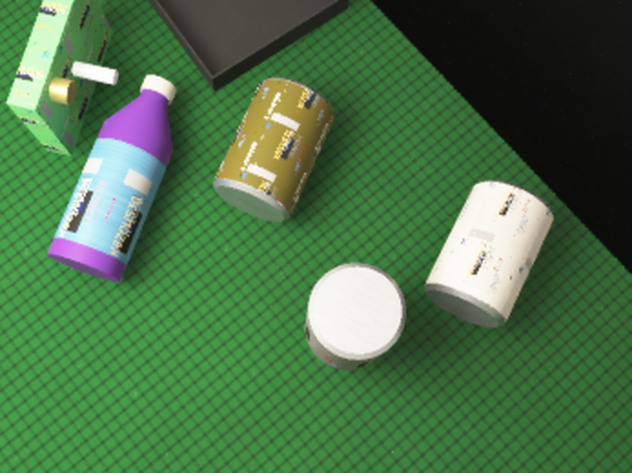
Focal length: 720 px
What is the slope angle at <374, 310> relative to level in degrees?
0

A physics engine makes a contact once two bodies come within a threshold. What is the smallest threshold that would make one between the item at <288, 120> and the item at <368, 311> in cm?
7.0

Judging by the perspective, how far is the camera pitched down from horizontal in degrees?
75

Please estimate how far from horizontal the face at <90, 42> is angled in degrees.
90

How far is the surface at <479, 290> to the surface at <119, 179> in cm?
31.3

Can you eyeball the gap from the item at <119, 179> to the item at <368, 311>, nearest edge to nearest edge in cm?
16.3

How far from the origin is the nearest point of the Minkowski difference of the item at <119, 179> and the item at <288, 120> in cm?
4.8

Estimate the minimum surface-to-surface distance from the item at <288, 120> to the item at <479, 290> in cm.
13.1

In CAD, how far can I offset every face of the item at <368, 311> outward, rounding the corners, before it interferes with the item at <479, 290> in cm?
3.5

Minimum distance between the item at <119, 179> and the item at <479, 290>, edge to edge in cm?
25.1

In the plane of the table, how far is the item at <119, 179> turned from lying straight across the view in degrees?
72

